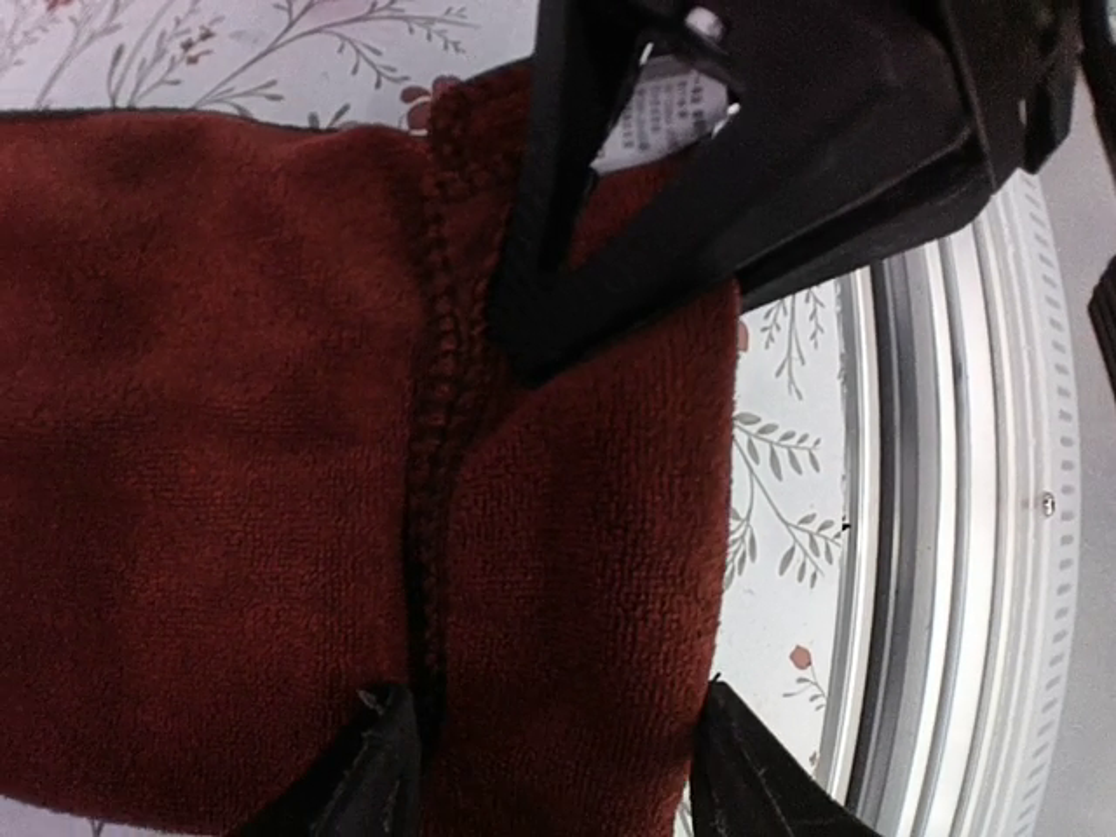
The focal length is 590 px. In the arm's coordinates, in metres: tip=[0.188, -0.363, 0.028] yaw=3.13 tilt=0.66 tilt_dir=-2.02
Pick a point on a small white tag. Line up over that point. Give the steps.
Small white tag: at (675, 105)
Where the gripper would land: (555, 710)
Gap right in the picture ~ 0.011 m
Gap up in the picture ~ 0.098 m
Picture right, in the arm's axes = (cos(yaw), sin(yaw)) = (cos(3.13), sin(3.13)) = (-1.000, 0.012)
Picture up, in the arm's axes = (-sin(yaw), cos(yaw)) = (-0.012, -1.000)
Move = gap right * picture right + gap up * picture up = 0.011 * (-1.000, 0.012) + 0.098 * (-0.012, -1.000) = (-0.012, -0.098) m
Target = tip + move = (0.188, -0.363) + (-0.012, -0.098) = (0.176, -0.461) m
Distance to move = sqrt((-0.012)**2 + (-0.098)**2) = 0.099 m
Lined up before the move (within 0.02 m)? 0.099 >= 0.02, so no
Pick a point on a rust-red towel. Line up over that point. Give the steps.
Rust-red towel: at (288, 496)
Where the gripper would land: (555, 710)
Gap right in the picture ~ -0.046 m
Gap up in the picture ~ 0.036 m
Picture right, in the arm's axes = (cos(yaw), sin(yaw)) = (cos(3.13), sin(3.13)) = (-1.000, 0.012)
Picture up, in the arm's axes = (-sin(yaw), cos(yaw)) = (-0.012, -1.000)
Move = gap right * picture right + gap up * picture up = -0.046 * (-1.000, 0.012) + 0.036 * (-0.012, -1.000) = (0.046, -0.037) m
Target = tip + move = (0.188, -0.363) + (0.046, -0.037) = (0.234, -0.400) m
Distance to move = sqrt(0.046**2 + (-0.037)**2) = 0.059 m
Lined up before the move (within 0.02 m)? 0.059 >= 0.02, so no
